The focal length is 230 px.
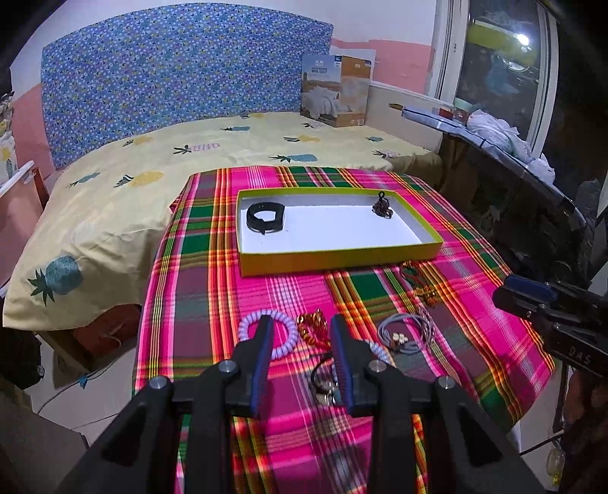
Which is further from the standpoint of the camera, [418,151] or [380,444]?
[418,151]

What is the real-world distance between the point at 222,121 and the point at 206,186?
41.57 inches

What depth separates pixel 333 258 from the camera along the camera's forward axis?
257 millimetres

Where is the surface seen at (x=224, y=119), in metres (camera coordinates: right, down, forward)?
(-0.463, -0.857, 1.175)

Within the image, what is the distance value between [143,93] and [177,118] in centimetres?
28.5

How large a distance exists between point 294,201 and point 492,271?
1.223ft

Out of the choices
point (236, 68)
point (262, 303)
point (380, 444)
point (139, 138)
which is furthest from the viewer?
point (236, 68)

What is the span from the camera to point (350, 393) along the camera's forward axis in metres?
0.07

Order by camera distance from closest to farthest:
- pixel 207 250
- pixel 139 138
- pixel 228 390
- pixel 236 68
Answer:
pixel 228 390, pixel 207 250, pixel 139 138, pixel 236 68

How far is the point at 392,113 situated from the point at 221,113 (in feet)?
3.65

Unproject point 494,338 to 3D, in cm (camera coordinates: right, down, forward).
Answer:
(24.8, 9.8, 21.0)

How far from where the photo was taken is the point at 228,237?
299 mm

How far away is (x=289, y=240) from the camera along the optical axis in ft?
0.99

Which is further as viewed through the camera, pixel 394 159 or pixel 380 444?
pixel 394 159

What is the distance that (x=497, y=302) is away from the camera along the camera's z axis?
0.445ft

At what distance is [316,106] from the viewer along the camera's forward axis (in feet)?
4.47

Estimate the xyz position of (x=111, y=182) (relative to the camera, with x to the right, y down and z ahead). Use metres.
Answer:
(-0.632, -0.262, 0.557)

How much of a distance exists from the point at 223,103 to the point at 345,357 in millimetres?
1554

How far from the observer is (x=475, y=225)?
45.83 inches

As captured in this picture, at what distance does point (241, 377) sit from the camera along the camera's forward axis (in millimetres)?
74

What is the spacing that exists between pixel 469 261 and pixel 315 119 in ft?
4.92

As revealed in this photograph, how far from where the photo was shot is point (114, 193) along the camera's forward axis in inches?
19.58
